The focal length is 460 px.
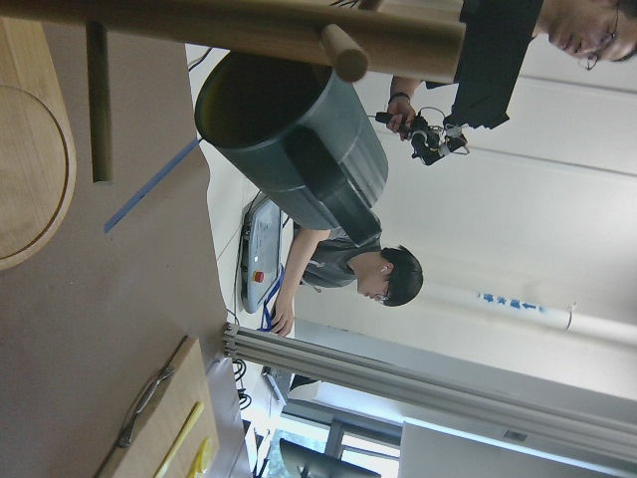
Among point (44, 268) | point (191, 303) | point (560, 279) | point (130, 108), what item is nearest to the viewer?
point (44, 268)

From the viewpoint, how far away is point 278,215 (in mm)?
1284

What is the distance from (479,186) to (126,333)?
245.8 cm

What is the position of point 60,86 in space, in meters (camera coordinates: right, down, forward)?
(-0.201, -0.121, 0.358)

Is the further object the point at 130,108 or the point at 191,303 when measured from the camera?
the point at 191,303

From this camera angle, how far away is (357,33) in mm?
192

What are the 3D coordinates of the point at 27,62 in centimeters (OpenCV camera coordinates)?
(-20.1, -12.4, 31.8)

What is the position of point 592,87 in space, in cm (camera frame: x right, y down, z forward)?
(129.1, -72.9, 217.6)

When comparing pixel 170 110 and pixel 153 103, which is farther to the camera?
pixel 170 110

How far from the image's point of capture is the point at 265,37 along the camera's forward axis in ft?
0.671

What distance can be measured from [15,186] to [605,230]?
2.914 meters

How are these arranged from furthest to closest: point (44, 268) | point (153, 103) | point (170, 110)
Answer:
point (170, 110)
point (153, 103)
point (44, 268)

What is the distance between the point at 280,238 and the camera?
1338mm

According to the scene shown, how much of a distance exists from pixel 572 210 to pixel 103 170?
2.815 meters

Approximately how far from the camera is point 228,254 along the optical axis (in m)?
1.055

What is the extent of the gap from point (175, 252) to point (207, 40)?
1.373ft

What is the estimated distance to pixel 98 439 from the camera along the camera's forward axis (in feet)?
1.671

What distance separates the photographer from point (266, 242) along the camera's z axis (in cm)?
121.4

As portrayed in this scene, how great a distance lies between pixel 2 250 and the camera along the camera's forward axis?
33.1cm

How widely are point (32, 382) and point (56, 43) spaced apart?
27.9cm

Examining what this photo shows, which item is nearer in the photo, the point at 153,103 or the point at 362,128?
the point at 362,128

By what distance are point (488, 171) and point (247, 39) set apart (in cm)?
259.3

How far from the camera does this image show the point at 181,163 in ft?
1.854
